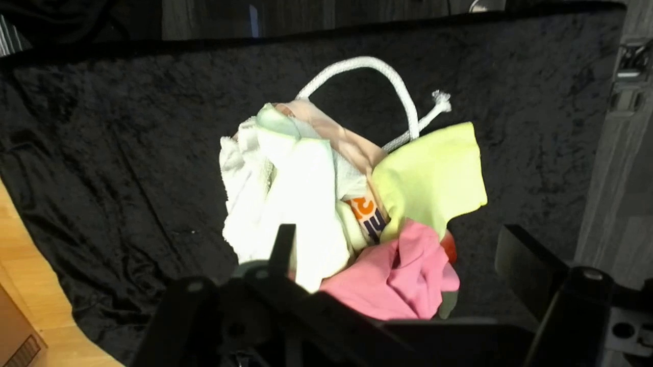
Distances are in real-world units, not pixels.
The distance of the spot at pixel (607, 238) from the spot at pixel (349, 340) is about two thousand ninety-seven millimetres.
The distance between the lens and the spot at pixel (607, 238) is one thousand seven hundred twenty-five millimetres.
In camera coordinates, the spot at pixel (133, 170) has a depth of five hundred sixty-one millimetres.
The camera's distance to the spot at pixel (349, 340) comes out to eighty-one millimetres.
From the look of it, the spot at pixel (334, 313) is ninety millimetres from the camera.
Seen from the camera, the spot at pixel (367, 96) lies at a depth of five hundred thirty-one millimetres.
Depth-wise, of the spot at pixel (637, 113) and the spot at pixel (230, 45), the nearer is the spot at pixel (230, 45).
